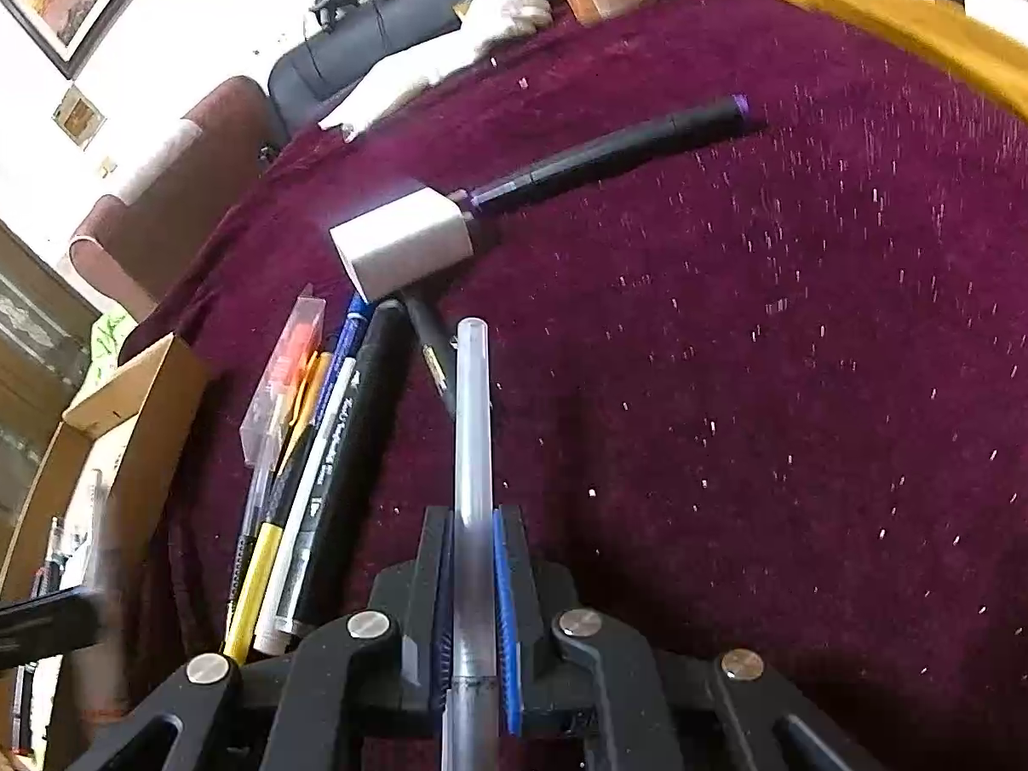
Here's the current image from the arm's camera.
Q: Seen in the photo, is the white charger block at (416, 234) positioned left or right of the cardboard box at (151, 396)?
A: right
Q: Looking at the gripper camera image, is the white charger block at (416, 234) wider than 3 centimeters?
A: Yep.
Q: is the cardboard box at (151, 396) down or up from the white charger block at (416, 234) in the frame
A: down
